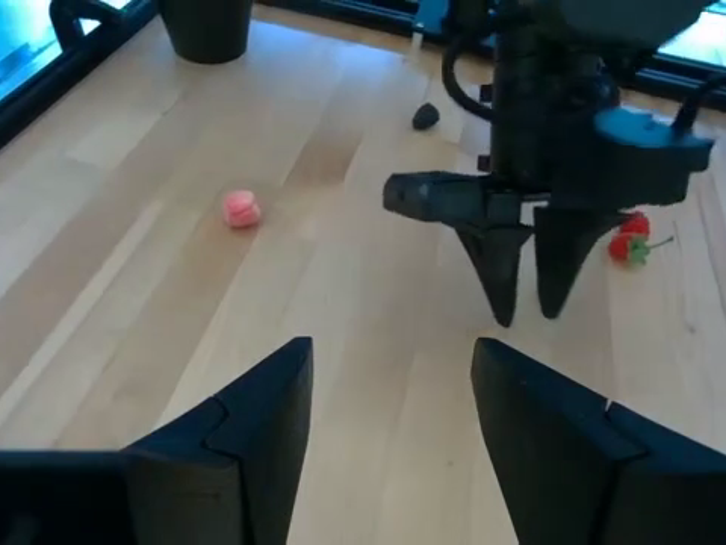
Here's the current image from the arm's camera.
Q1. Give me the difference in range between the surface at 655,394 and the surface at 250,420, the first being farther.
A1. The surface at 655,394 is farther by 11.0 in.

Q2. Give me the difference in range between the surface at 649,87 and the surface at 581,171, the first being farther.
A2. The surface at 649,87 is farther by 13.5 in.

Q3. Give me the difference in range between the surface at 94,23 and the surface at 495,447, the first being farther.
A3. The surface at 94,23 is farther by 17.1 in.

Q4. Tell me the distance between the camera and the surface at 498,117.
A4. I'd say 11.2 in.

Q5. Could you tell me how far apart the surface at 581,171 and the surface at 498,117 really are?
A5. I get 2.3 in.

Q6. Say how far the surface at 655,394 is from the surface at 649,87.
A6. The distance is about 16.7 in.

